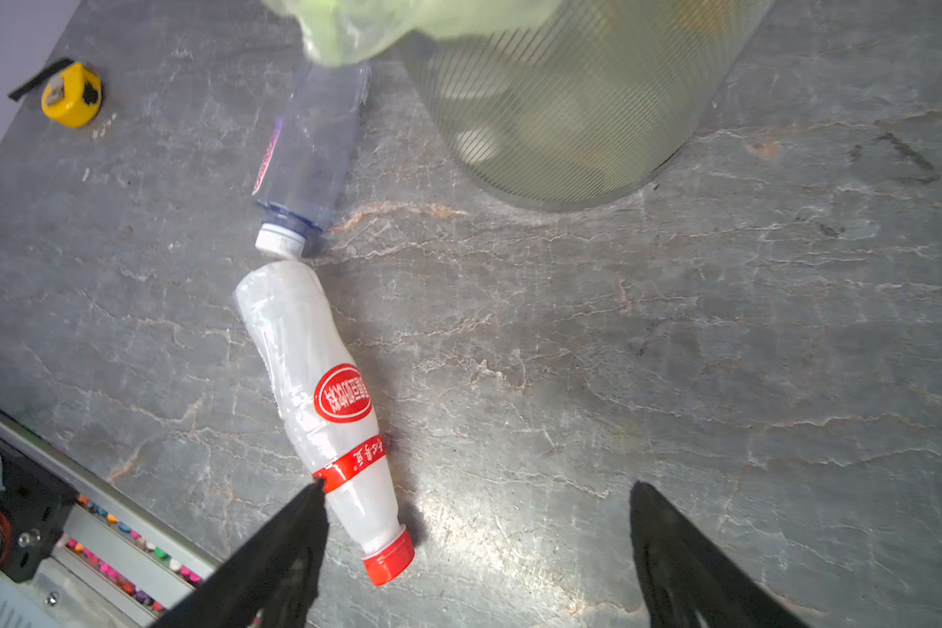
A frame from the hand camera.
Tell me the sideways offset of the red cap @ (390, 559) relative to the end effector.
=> left 5.2 centimetres
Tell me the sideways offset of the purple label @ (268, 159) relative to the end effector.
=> left 15.7 centimetres
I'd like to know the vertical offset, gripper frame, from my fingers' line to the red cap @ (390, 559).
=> down 14.3 centimetres
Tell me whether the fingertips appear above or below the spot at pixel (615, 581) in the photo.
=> above
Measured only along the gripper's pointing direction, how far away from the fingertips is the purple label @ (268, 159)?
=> 22.7 centimetres
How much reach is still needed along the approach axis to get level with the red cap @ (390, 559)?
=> 6.6 centimetres
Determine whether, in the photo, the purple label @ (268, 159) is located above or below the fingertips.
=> above
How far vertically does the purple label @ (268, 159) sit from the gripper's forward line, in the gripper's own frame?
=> up 5.8 centimetres
